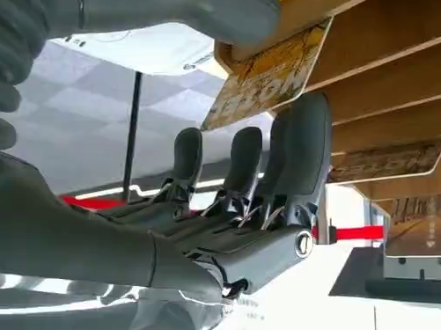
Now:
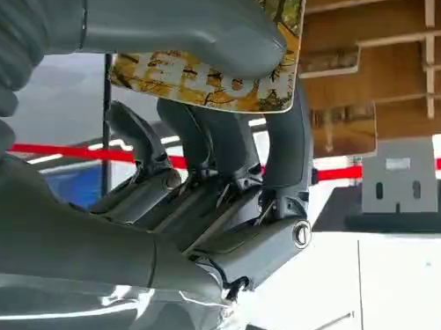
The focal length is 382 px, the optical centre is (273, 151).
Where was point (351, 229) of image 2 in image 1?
[371, 295]
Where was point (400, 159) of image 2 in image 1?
hidden
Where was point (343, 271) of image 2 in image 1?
out of view
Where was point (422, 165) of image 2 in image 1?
out of view
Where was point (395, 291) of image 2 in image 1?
out of view
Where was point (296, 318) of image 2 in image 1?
out of view
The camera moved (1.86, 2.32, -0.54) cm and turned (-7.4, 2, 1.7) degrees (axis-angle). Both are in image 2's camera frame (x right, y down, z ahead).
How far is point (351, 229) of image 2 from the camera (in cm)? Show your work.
In image 1: (371, 295)
Lens distortion: small
Corrected for the turn = (371, 295) rotated by (7.4, -2, -1.7) degrees = (357, 237)
Parallax in y = 237 − 229 = 8 px, too small to triangulate
Depth ≈ 108.5 cm
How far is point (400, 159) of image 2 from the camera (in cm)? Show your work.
In image 1: hidden, so can't triangulate
Depth ≈ 104.8 cm
